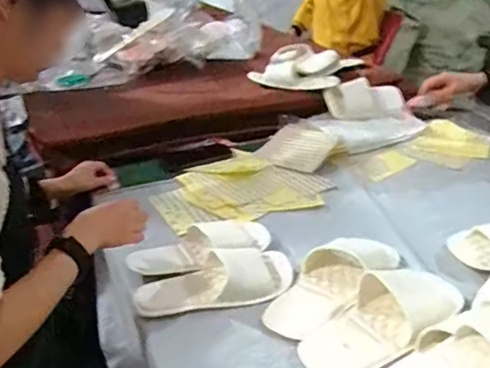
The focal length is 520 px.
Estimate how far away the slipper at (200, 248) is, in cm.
85.1
